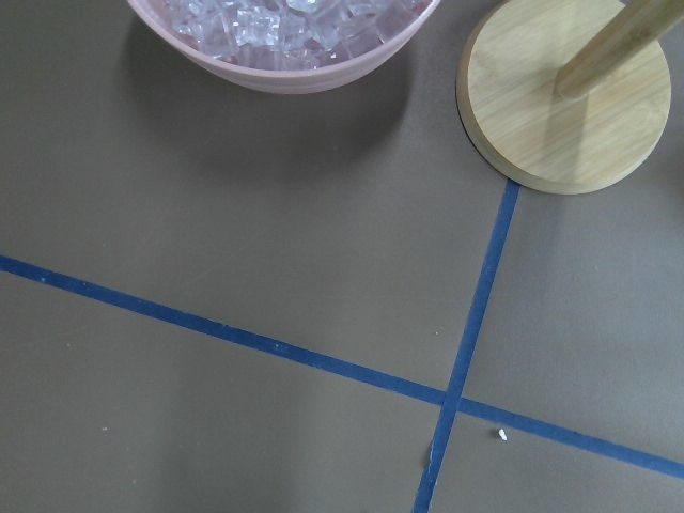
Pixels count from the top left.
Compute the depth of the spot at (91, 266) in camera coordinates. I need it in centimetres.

33.3 cm

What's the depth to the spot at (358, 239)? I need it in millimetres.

339 mm

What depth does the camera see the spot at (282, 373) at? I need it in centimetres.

32.9 cm

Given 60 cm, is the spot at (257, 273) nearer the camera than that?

Yes

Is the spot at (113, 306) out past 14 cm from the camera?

Yes

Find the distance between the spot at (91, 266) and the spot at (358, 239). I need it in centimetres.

18.1 cm

